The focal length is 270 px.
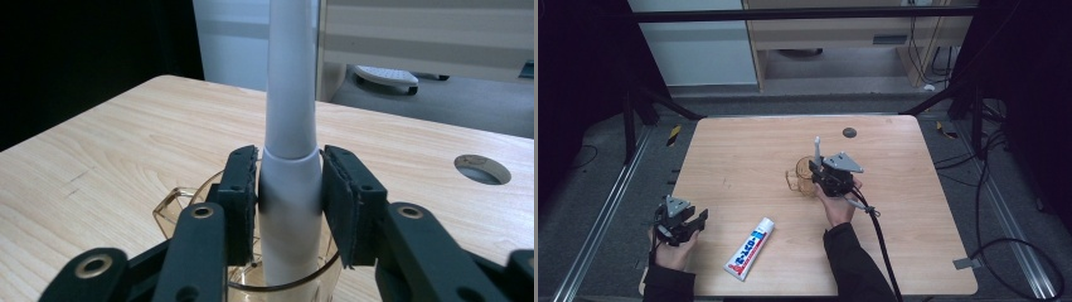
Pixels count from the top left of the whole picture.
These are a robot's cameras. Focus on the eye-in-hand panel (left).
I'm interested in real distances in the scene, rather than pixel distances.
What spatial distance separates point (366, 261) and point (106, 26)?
1.402 metres

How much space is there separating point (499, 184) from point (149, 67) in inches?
57.25

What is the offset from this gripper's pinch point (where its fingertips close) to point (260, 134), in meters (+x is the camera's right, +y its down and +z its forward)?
(-0.017, -0.032, 0.249)

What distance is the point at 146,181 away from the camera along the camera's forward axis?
0.299 metres

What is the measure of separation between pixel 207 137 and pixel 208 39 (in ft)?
4.389

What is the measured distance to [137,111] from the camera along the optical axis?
0.434 metres

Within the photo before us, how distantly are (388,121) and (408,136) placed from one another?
0.039 meters

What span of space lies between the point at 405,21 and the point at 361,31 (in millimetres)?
176

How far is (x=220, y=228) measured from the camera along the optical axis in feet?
0.208

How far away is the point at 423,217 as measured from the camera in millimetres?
67

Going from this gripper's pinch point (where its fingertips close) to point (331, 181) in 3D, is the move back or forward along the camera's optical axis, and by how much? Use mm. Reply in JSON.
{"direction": "back", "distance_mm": 22}

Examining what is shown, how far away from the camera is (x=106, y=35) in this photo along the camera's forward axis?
1160 millimetres

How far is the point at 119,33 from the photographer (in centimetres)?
120.3

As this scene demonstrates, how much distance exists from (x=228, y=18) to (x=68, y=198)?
52.85 inches

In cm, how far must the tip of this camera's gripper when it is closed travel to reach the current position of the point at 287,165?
2.8

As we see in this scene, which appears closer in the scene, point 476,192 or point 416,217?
point 416,217

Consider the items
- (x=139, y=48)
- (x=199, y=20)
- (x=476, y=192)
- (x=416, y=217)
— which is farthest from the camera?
(x=199, y=20)

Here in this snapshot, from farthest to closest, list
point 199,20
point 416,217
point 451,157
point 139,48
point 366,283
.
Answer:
1. point 199,20
2. point 139,48
3. point 451,157
4. point 366,283
5. point 416,217

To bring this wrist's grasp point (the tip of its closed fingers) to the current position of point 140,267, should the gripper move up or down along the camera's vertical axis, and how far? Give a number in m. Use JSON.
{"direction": "down", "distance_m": 0.018}

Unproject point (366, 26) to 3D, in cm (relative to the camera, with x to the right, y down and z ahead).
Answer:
(42.7, -53.1, 114.4)

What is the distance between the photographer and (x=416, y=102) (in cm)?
152.0

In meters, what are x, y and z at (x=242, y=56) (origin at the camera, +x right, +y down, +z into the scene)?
(-0.127, -0.516, 1.489)

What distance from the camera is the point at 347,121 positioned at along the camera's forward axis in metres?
0.374

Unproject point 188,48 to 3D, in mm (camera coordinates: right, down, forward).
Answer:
(-396, -530, 1394)

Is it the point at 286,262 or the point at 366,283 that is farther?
the point at 366,283

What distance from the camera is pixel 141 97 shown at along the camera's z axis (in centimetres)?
47.4

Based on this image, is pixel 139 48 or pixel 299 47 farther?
pixel 139 48
